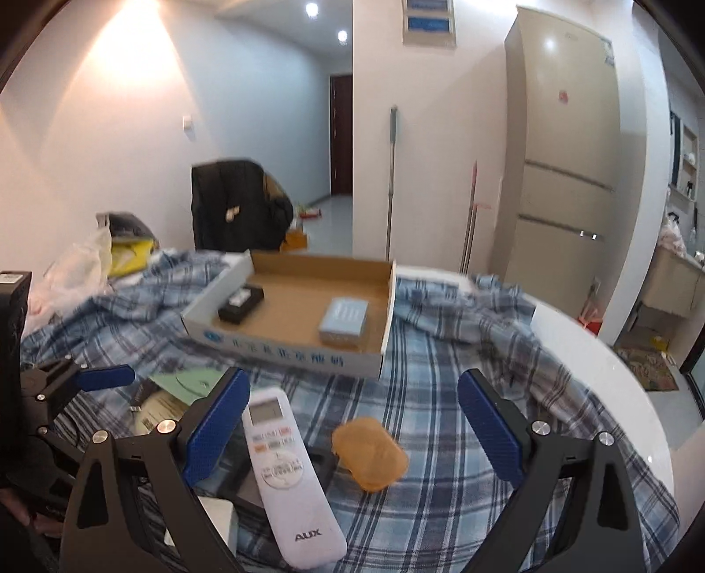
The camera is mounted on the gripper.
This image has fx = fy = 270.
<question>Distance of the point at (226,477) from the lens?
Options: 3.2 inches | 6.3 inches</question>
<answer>6.3 inches</answer>
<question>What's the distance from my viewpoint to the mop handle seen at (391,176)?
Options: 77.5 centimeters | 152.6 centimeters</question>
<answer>152.6 centimeters</answer>
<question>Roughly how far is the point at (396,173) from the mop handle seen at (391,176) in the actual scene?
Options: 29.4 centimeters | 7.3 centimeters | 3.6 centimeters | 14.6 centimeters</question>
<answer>3.6 centimeters</answer>
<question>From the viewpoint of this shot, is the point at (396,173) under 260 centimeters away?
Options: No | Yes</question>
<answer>Yes</answer>
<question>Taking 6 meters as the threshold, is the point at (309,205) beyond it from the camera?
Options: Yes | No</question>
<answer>No</answer>
